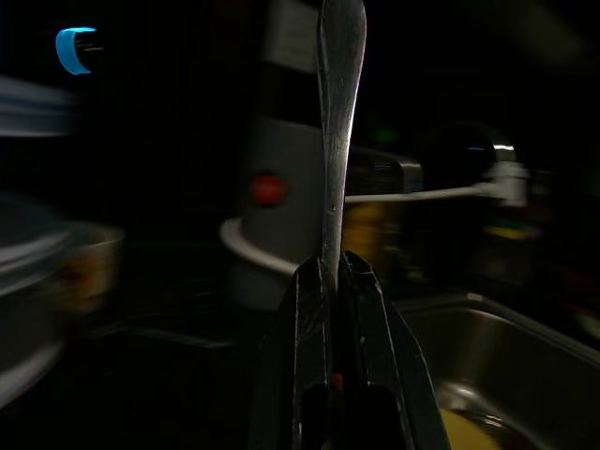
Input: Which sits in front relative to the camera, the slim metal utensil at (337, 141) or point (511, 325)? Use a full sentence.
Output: In the depth comparison of the slim metal utensil at (337, 141) and point (511, 325), the closer one is the slim metal utensil at (337, 141).
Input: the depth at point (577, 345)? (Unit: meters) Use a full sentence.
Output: The camera sees point (577, 345) at a depth of 0.636 m.
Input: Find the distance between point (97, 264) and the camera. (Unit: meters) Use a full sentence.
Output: From the lens, point (97, 264) is about 0.391 m away.
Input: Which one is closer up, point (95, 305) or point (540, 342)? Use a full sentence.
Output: In the depth comparison of point (95, 305) and point (540, 342), the closer one is point (95, 305).
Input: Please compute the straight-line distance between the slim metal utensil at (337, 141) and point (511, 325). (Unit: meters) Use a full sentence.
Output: The distance from the slim metal utensil at (337, 141) to point (511, 325) is 0.754 m.
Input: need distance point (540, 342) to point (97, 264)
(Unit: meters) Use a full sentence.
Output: The real-world distance between point (540, 342) and point (97, 264) is approximately 0.717 m.
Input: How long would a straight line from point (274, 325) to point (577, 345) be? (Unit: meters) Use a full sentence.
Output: Between point (274, 325) and point (577, 345), the distance is 0.754 m.
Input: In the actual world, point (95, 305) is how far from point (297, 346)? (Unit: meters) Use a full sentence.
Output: The direct distance between point (95, 305) and point (297, 346) works out to 0.400 m.
